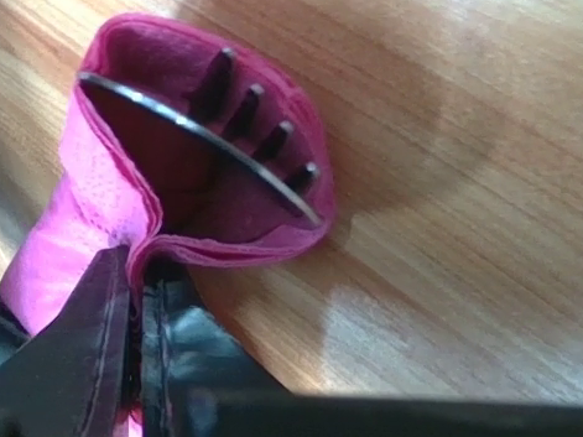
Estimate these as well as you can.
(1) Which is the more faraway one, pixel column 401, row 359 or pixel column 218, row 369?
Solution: Pixel column 401, row 359
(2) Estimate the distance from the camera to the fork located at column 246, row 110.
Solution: 11.0 cm
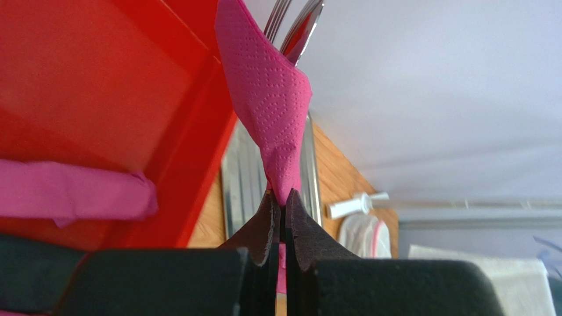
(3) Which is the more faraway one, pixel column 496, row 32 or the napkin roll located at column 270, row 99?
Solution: Pixel column 496, row 32
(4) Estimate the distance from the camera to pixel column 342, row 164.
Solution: 74.6 cm
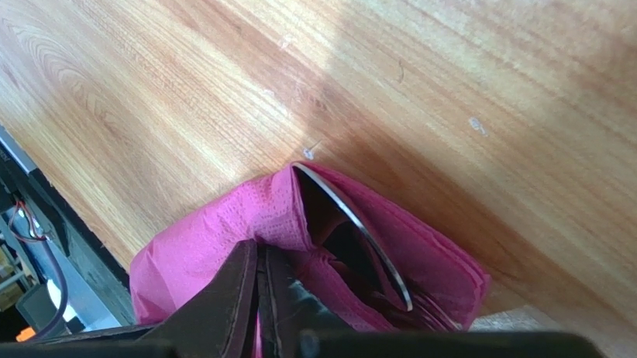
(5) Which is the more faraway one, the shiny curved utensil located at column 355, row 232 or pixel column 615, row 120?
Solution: The shiny curved utensil located at column 355, row 232
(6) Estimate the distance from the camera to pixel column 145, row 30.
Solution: 14.0 cm
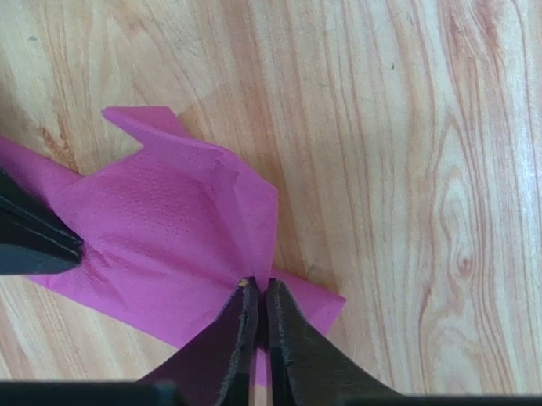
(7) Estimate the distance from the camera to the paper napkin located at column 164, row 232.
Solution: 16.6 cm
